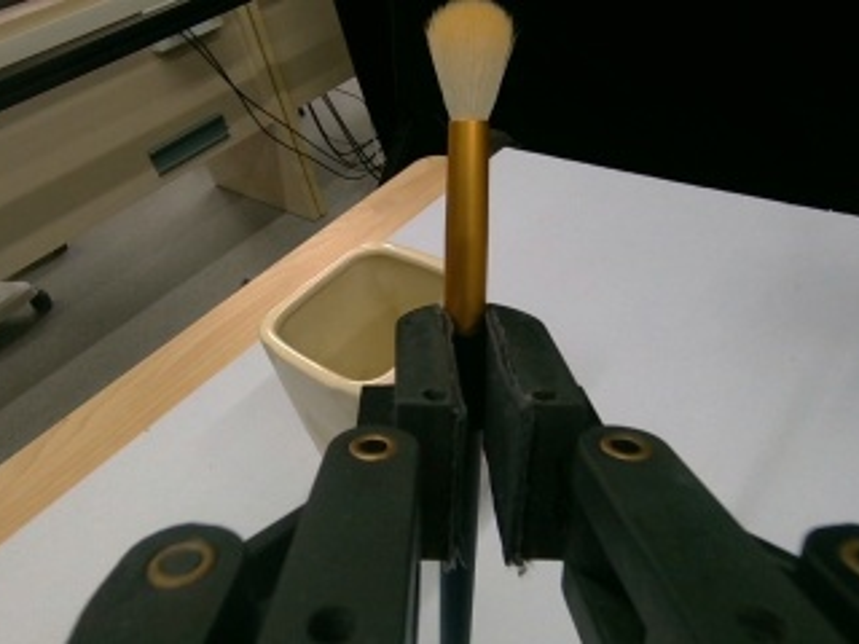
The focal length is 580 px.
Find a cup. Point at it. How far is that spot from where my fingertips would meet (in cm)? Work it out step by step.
Where the fingertips would meet: pixel (456, 360), depth ≈ 11.4 cm
Cup: pixel (352, 328), depth ≈ 30.3 cm
Forward = object depth - fingertip depth = 30.3 - 11.4 = 18.9 cm
Right of the fingertips ≈ -3.7 cm
Down from the fingertips ≈ -0.4 cm
Distance = √(forward² + right² + down²) = √(18.9² + (-3.7)² + (-0.4)²) = 19.3 cm
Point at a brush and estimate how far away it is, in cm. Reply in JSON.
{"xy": [468, 175], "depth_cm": 10.0}
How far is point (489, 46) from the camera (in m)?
0.096
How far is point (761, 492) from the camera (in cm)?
26.6
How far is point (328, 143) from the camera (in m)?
1.775
